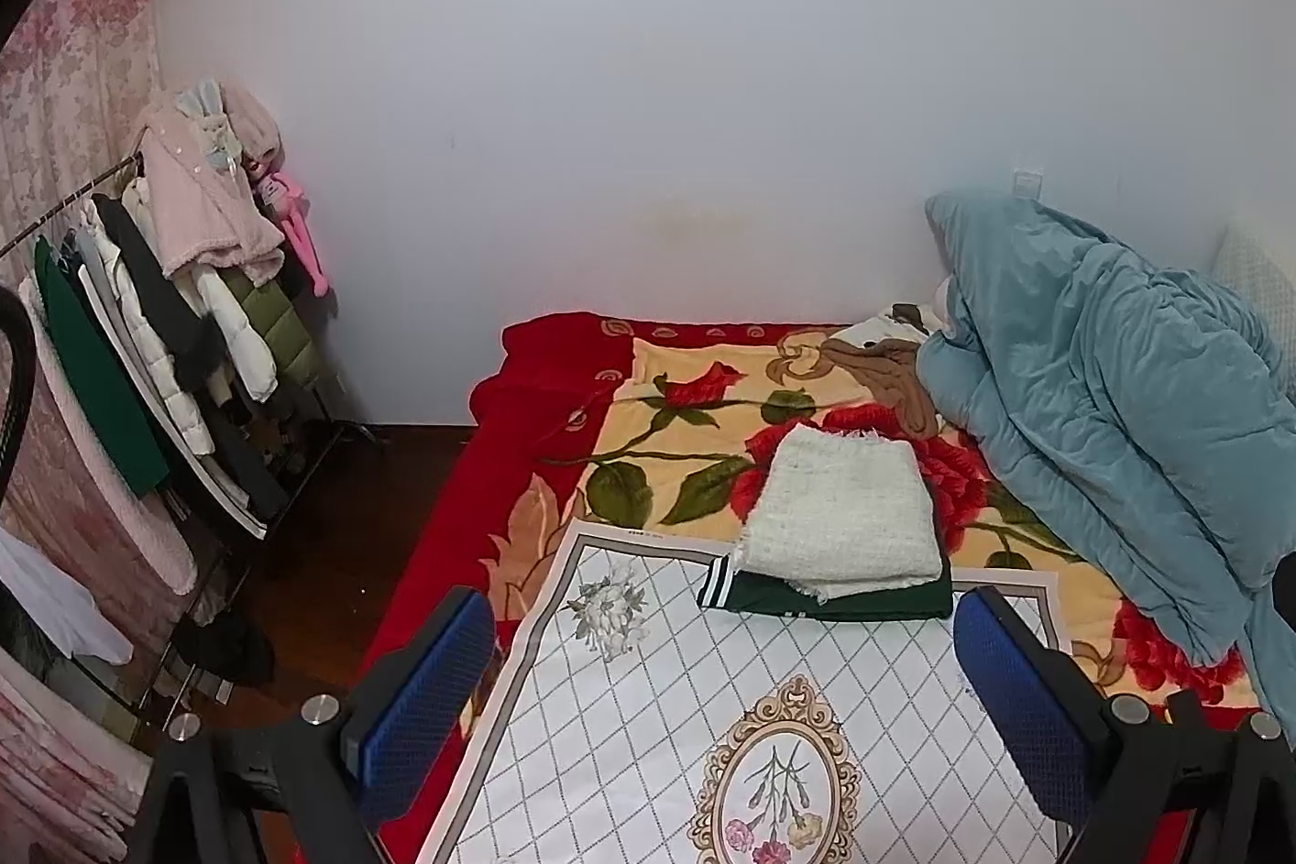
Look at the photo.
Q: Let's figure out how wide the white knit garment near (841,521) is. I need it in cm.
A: Approximately 26.9 cm.
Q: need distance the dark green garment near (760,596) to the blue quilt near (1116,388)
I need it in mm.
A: Estimated: 699 mm.
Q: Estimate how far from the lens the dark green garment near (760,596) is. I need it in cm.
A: About 80.0 cm.
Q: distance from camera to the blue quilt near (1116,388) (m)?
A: Estimated at 0.798 m.
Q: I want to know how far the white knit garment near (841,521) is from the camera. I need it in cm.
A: Close to 78.2 cm.
